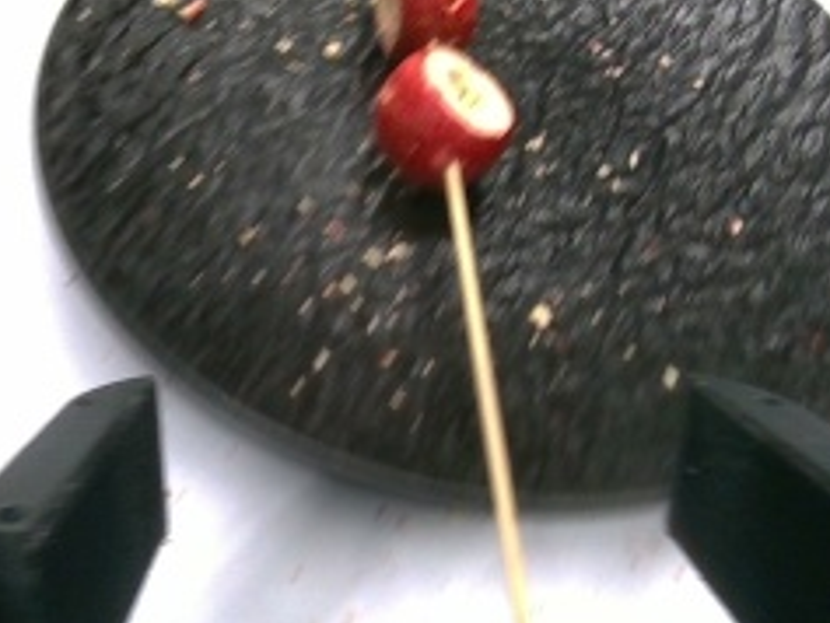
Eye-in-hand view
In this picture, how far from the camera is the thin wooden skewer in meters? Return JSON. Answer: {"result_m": 0.152}
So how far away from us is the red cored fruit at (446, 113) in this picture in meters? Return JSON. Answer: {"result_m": 0.170}
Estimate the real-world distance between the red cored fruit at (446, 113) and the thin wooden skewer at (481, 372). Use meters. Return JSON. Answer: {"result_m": 0.061}
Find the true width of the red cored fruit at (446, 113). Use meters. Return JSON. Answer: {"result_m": 0.031}
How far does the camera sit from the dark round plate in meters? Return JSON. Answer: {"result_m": 0.186}
